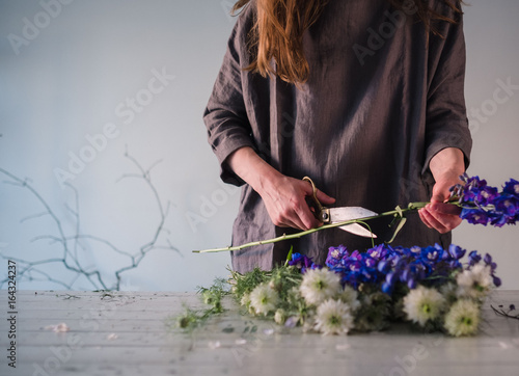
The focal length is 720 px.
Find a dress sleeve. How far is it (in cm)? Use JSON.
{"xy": [228, 105], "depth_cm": 152.4}
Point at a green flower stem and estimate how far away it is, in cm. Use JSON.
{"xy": [301, 234], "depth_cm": 118.7}
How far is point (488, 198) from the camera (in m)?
1.027
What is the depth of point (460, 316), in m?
0.956
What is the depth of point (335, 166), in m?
1.392
